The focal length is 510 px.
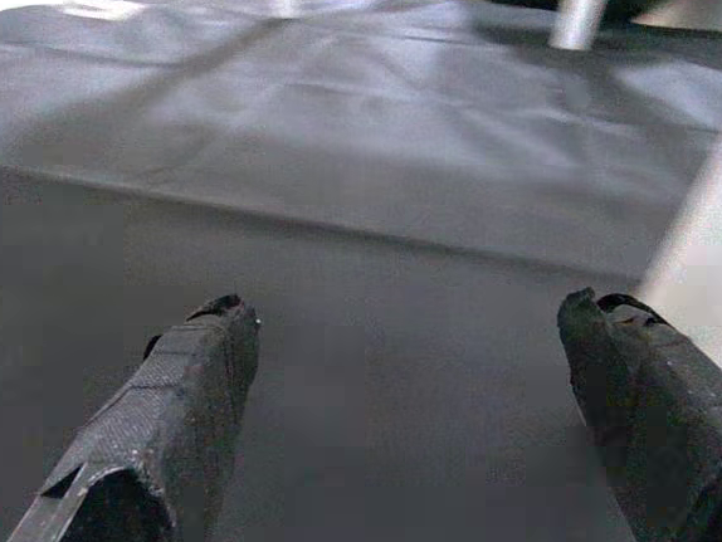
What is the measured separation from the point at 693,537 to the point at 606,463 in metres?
0.02

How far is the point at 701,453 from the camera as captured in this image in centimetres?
6.4

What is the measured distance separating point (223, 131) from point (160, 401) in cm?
33.0

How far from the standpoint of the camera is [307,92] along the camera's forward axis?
43.0 centimetres

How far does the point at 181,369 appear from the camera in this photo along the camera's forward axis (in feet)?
0.24

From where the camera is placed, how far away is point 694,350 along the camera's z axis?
0.256ft

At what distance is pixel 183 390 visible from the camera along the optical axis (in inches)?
2.81

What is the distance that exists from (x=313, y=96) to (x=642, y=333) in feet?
1.27

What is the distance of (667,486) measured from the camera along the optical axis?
0.07 meters

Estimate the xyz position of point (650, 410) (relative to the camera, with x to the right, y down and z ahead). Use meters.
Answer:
(0.042, 0.020, 0.073)

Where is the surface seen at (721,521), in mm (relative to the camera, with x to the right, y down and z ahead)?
(44, 30, 62)

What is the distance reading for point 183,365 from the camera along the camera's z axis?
0.243ft

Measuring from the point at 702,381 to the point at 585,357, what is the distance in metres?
0.02

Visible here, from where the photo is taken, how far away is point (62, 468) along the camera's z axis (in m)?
0.06

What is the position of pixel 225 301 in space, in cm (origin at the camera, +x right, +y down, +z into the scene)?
(-2.5, 0.6, 9.5)

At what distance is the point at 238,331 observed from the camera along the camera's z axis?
92mm

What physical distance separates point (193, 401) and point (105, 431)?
13 millimetres
